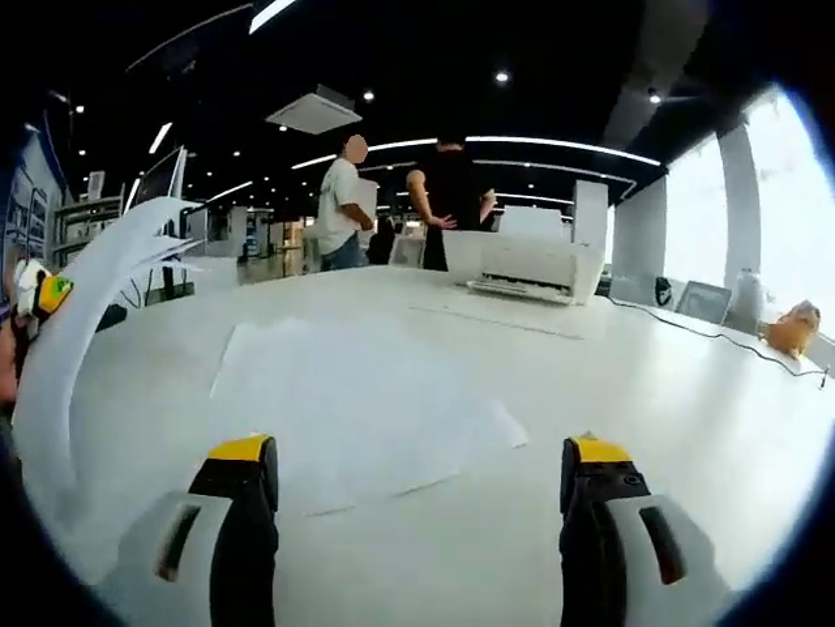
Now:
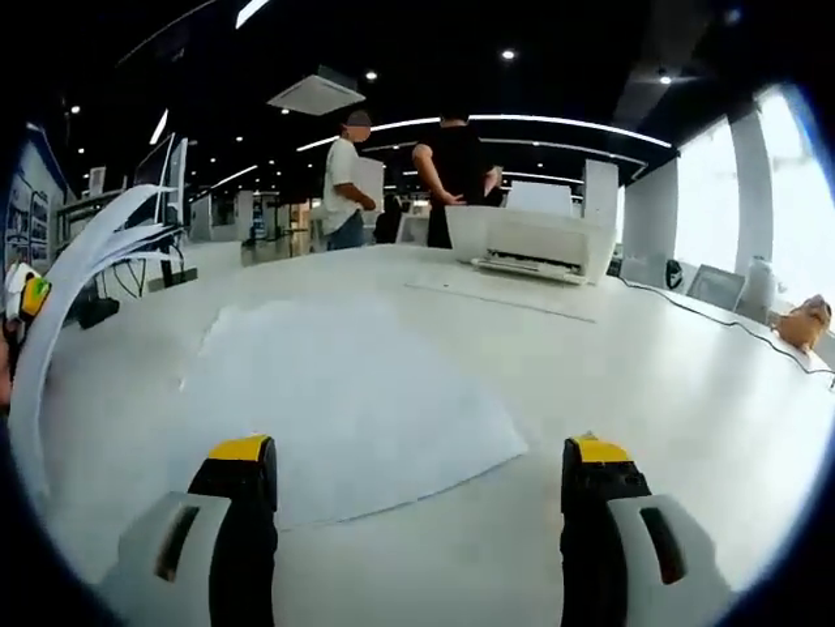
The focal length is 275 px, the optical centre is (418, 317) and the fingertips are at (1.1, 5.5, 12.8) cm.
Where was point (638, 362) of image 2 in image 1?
[625, 372]
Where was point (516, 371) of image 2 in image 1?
[511, 383]
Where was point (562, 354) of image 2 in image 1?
[556, 367]
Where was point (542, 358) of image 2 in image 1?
[537, 370]
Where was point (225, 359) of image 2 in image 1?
[242, 371]
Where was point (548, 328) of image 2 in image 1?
[541, 345]
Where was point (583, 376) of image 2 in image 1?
[575, 385]
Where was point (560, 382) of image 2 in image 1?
[555, 389]
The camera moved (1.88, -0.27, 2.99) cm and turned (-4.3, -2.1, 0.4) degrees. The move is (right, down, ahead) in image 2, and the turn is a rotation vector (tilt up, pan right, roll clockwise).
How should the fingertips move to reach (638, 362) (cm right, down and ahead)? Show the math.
In image 1: (625, 372)
Lens distortion: too large to triangulate
Depth by eye ≈ 20.1 cm
Right of the camera ≈ 21.4 cm
Down from the camera ≈ 4.4 cm
Offset = (right, down, depth) − fingertips = (21.4, 4.4, 20.1) − (1.1, 5.5, 12.8) = (20.3, -1.1, 7.3) cm
Between the fingers? no
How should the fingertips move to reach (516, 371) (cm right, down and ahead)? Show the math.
In image 1: (511, 383)
Lens distortion: small
Corrected for the turn = (511, 383) rotated by (4.3, 2.1, -0.4) degrees = (521, 362)
Shift in y = 362 − 371 = -9 px, too small to triangulate
Depth by eye ≈ 19.4 cm
Right of the camera ≈ 7.3 cm
Down from the camera ≈ 4.1 cm
Offset = (right, down, depth) − fingertips = (7.3, 4.1, 19.4) − (1.1, 5.5, 12.8) = (6.2, -1.4, 6.6) cm
Between the fingers? no
